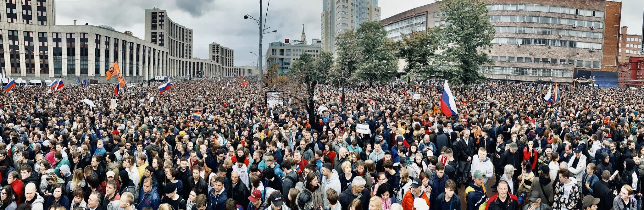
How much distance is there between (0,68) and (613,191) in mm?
91205

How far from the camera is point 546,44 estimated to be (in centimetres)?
6619

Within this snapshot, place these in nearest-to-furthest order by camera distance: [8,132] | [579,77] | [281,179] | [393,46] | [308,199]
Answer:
[308,199]
[281,179]
[8,132]
[393,46]
[579,77]

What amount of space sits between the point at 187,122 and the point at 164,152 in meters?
6.14

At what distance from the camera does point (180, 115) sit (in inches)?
616

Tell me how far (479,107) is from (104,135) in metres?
16.9

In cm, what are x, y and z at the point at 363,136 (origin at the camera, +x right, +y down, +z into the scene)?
(123, 93, 1114)

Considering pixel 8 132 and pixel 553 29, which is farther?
pixel 553 29

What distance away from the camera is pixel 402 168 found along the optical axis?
590cm

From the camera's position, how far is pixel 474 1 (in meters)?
32.3

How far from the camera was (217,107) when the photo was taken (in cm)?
2006

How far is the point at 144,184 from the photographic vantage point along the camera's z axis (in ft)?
18.5

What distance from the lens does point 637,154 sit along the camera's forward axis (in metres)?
6.97

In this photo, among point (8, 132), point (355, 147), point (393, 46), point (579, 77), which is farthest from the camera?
point (579, 77)

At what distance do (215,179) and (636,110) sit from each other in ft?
65.9

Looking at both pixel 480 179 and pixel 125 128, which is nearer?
pixel 480 179

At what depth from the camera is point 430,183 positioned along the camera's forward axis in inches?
232

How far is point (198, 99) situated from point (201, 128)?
52.8ft

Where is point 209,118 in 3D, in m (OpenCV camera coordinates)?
(-4.88, 0.61, 16.25)

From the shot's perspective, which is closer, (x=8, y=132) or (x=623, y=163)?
(x=623, y=163)

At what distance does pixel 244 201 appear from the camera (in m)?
5.94

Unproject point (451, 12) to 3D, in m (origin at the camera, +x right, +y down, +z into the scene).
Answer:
(10.76, -7.65, 30.94)

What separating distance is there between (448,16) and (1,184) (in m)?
31.2
